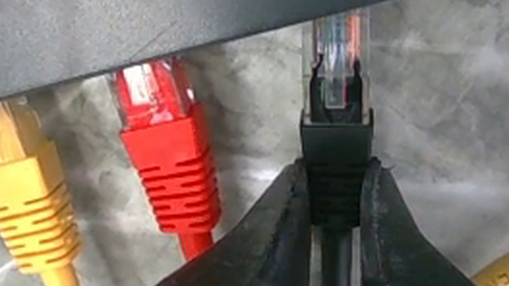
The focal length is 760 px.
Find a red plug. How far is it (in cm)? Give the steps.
Pixel: (165, 140)
Edges: (133, 167), (209, 151)
Apparent size = √((209 - 133)² + (167 - 151)²) = 78 px
Physical size ≈ 1.3 cm
Depth = focal length × physical size / apparent size = 760 × 1.3 / 78 = 12.7 cm
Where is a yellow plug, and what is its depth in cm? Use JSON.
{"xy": [14, 178], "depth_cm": 13.2}
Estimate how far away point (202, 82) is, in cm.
14.6
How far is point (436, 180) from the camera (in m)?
0.153
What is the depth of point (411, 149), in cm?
15.1
